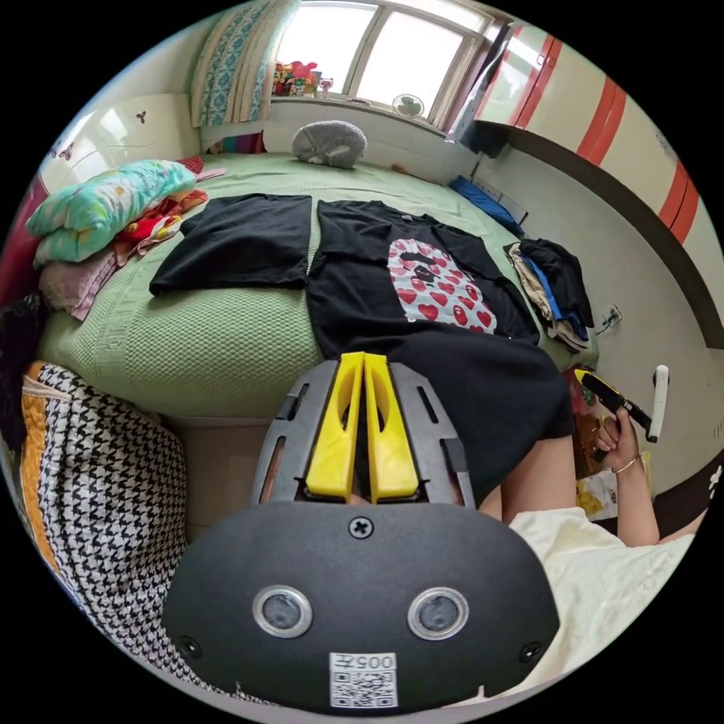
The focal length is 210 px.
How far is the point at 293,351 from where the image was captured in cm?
31.8

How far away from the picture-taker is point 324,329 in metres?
0.335

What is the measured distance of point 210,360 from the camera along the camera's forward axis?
0.889ft

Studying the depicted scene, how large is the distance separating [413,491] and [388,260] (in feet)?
1.609

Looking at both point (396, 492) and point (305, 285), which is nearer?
point (396, 492)

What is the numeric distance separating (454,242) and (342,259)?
0.427 metres

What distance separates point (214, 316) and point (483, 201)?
1962mm

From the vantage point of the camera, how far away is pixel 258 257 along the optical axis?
33.4 centimetres

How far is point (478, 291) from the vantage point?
0.484 m

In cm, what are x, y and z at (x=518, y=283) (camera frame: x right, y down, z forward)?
(53.7, -29.1, 60.4)

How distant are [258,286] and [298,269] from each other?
0.261ft

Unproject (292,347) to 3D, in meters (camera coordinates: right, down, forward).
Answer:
(-0.116, -0.030, 0.319)

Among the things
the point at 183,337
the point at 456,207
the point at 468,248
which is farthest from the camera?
the point at 456,207

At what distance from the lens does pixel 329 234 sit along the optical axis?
0.435m

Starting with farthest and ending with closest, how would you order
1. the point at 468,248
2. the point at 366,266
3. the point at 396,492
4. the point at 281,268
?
the point at 468,248 → the point at 366,266 → the point at 281,268 → the point at 396,492

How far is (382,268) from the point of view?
0.438 meters

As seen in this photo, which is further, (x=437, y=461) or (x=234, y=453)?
(x=234, y=453)

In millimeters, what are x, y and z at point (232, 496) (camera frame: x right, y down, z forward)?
(-450, 436, 543)

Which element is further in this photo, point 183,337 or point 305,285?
point 305,285

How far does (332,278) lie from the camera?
38.8cm

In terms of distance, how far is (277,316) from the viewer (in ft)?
1.062

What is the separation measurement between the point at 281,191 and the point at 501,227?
1398 millimetres

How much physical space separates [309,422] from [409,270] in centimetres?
46.7
